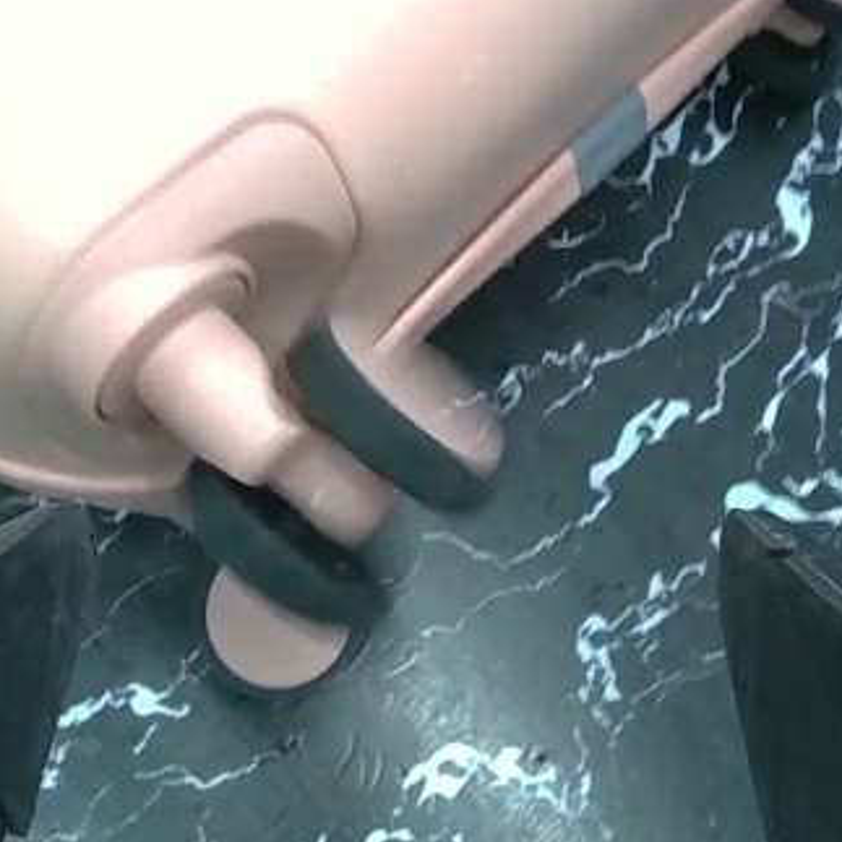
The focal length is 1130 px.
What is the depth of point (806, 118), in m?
0.502
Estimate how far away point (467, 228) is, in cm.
29.5
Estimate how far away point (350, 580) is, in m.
0.256
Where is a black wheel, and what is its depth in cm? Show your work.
Location: (314, 577)
Edges: (189, 488), (374, 619)
Apparent size = sqrt((374 - 189)^2 + (619 - 488)^2) = 227 px
Real size ≈ 5.2 cm
Distance = focal length * real size / apparent size = 1130 * 5.2 / 227 = 25.9 cm
